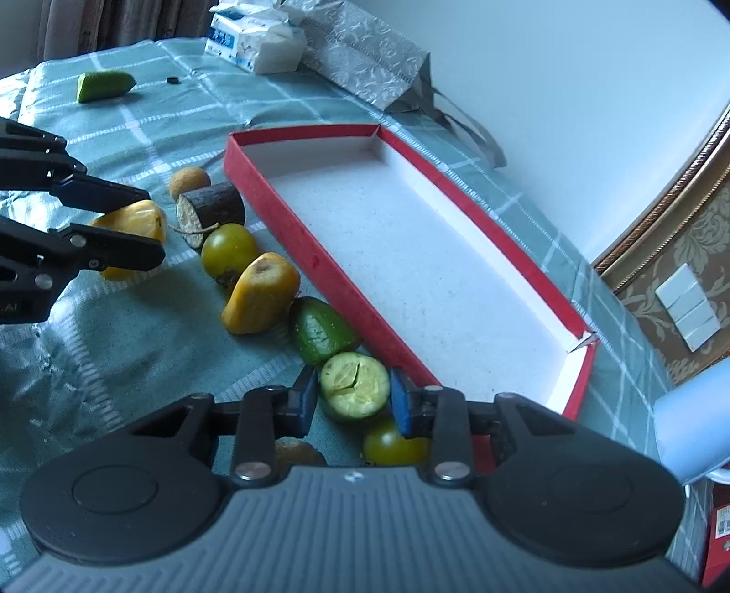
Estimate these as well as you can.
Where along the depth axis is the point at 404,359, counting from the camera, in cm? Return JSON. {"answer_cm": 17.6}
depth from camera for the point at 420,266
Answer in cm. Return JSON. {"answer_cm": 26.8}
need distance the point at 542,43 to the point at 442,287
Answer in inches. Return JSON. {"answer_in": 24.0}
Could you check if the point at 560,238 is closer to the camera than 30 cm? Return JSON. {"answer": false}
